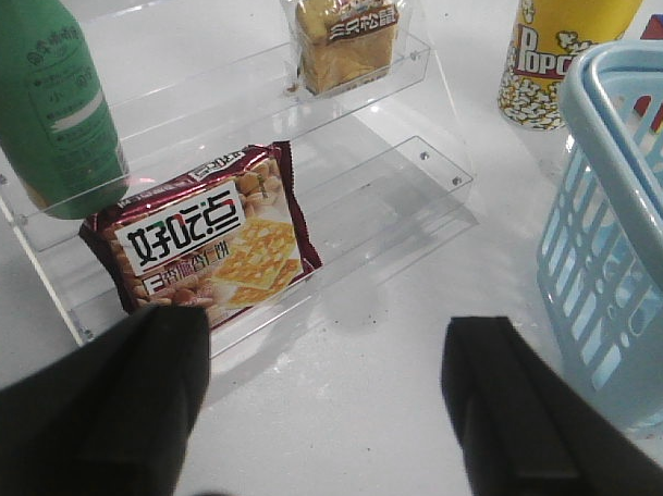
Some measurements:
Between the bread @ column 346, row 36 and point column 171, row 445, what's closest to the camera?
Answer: point column 171, row 445
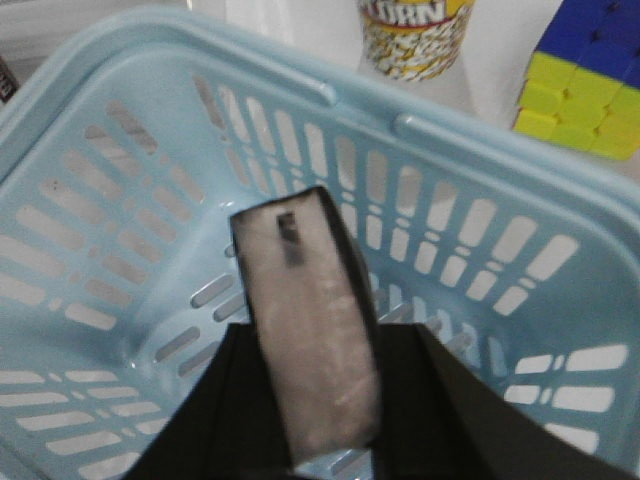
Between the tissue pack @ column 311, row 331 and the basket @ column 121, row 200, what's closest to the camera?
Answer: the tissue pack
